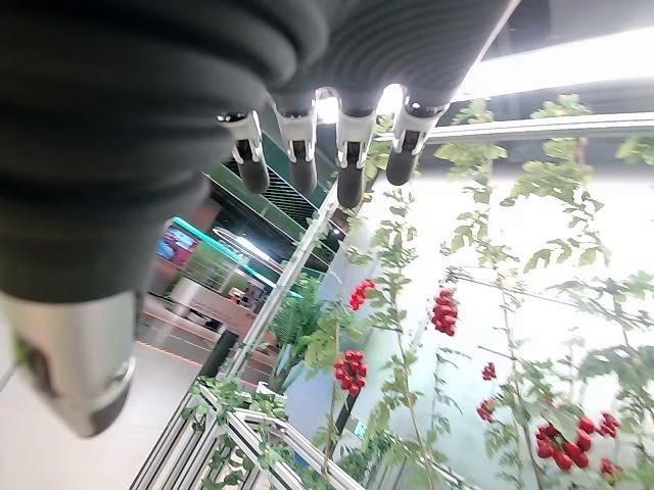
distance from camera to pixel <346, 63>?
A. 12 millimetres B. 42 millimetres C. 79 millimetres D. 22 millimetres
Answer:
C.
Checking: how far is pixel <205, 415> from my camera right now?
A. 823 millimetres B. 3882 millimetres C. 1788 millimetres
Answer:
A.
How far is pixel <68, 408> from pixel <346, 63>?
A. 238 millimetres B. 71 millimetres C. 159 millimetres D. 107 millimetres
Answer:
D.
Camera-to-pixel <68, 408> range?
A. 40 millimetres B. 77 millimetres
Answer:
B.
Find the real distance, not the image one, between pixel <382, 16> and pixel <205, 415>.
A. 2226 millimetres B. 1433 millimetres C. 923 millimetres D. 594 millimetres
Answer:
C.
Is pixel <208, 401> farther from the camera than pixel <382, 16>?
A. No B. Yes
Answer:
B.
